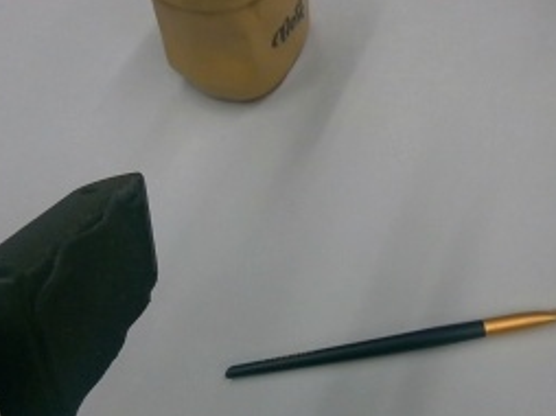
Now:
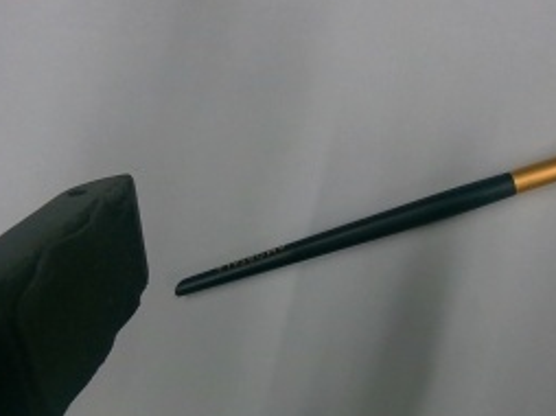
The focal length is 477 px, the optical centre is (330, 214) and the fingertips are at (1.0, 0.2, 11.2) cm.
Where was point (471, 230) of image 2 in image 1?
[454, 360]
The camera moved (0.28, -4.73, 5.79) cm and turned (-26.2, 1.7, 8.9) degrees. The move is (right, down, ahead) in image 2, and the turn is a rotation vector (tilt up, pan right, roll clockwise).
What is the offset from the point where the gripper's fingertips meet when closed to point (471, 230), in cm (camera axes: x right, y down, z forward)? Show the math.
Same point in image 1: (454, 360)
Lens distortion: small
Without the rotation = (454, 360) rotated by (26.2, -1.7, -8.9) degrees = (440, 118)
Shift in y = 118 - 230 = -112 px
Pixels from centre = 118 - 214 = -96 px
Depth = (focal length · move down - pixels from centre · move ahead) / shift = (477 · (-4.73) - (-96) · 5.79) / (-112) = (-2256.21 - (-555.84)) / (-112) = -1700.37 / (-112) = 15.2 cm
Right of the camera = (x - centre x) · depth / focal length = (471 - 330) · 15.2 / 477 = 4.5 cm
Down from the camera = (y - centre y) · depth / focal length = (230 - 214) · 15.2 / 477 = 0.5 cm
Offset = (right, down, depth) - fingertips = (4.5, 0.5, 15.2) - (1.0, 0.2, 11.2) = (3.5, 0.3, 4.0) cm
Would the fingertips close on that exact spot? no
